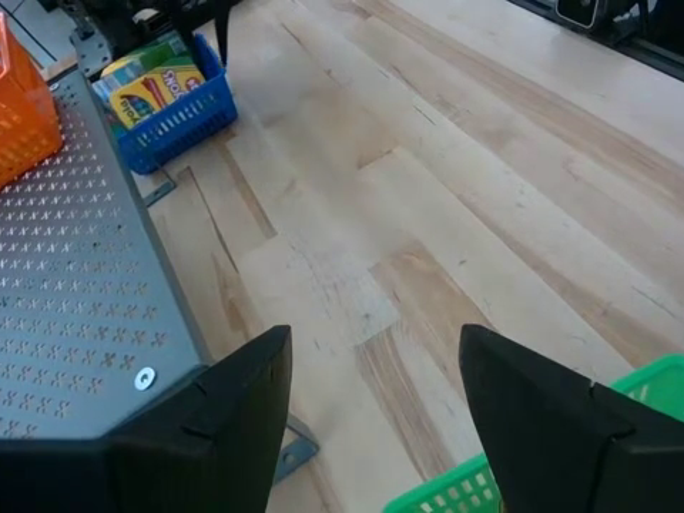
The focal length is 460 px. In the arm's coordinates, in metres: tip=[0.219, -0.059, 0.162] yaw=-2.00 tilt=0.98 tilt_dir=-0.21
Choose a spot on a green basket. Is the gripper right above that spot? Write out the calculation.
Green basket: pixel (671, 385)
Spot straight below the gripper: (460, 472)
Offset right in the picture ≈ 0.101 m
Offset up in the picture ≈ 0.023 m
Picture right, in the arm's axes = (cos(yaw), sin(yaw)) = (cos(-2.00), sin(-2.00)) = (-0.416, -0.909)
Picture up, in the arm's axes = (-sin(yaw), cos(yaw)) = (0.909, -0.416)
Move = offset right × picture right + offset up × picture up = 0.101 × (-0.416, -0.909) + 0.023 × (0.909, -0.416) = (-0.021, -0.101) m
Goal = tip + move = (0.219, -0.059) + (-0.021, -0.101) = (0.198, -0.160) m
Distance to move = √((-0.021)² + (-0.101)²) = 0.103 m
Lined up (within 0.02 m)? 0.103 ≥ 0.02, so no
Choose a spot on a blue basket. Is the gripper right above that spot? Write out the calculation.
Blue basket: pixel (178, 127)
Spot straight below the gripper: (460, 472)
Offset right in the picture ≈ -0.227 m
Offset up in the picture ≈ 0.330 m
Picture right, in the arm's axes = (cos(yaw), sin(yaw)) = (cos(-2.00), sin(-2.00)) = (-0.416, -0.909)
Picture up, in the arm's axes = (-sin(yaw), cos(yaw)) = (0.909, -0.416)
Move = offset right × picture right + offset up × picture up = -0.227 × (-0.416, -0.909) + 0.330 × (0.909, -0.416) = (0.394, 0.069) m
Goal = tip + move = (0.219, -0.059) + (0.394, 0.069) = (0.613, 0.010) m
Distance to move = √(0.394² + 0.069²) = 0.400 m
Lined up (within 0.02 m)? 0.400 ≥ 0.02, so no
